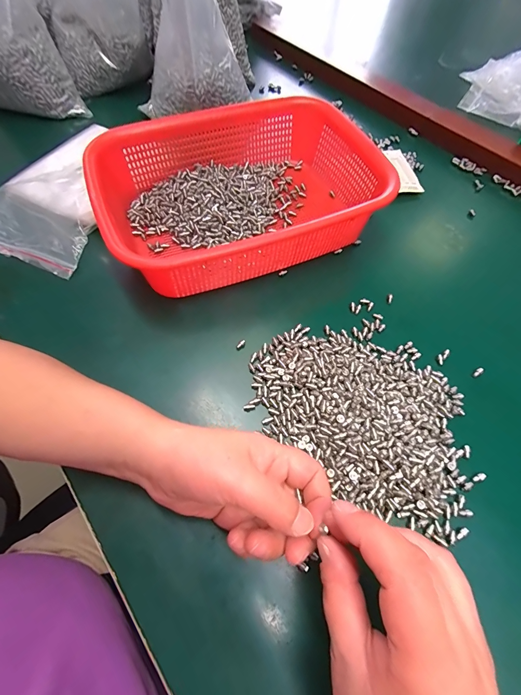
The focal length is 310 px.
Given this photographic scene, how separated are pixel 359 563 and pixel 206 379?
1.045 feet

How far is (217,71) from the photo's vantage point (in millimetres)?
396

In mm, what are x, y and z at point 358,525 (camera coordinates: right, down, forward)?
(46, 85, 149)

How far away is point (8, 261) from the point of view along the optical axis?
33.6 cm

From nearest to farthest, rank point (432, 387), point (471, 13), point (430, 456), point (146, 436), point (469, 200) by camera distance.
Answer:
point (146, 436)
point (430, 456)
point (432, 387)
point (469, 200)
point (471, 13)

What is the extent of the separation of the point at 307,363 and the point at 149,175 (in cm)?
29.7

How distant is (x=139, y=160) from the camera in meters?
0.36

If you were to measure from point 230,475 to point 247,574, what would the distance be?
0.317 ft

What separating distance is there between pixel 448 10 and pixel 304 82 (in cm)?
64.5

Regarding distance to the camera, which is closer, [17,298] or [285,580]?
[285,580]

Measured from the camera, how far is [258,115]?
374 millimetres

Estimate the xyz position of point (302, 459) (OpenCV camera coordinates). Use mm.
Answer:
(29, 75, 213)

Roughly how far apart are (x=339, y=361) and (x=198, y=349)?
0.716ft

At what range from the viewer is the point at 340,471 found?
24.1cm

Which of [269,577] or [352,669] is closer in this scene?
[352,669]

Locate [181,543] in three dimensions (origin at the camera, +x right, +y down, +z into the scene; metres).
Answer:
(-0.057, 0.142, 0.228)

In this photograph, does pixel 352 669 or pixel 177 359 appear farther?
pixel 177 359

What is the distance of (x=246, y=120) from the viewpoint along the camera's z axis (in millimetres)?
374

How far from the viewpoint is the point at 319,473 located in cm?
21.1

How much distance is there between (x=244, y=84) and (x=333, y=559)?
548mm

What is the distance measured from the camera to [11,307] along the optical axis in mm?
311

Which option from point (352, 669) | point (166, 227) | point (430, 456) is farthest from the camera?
point (166, 227)

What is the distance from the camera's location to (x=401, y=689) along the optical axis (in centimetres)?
12.4
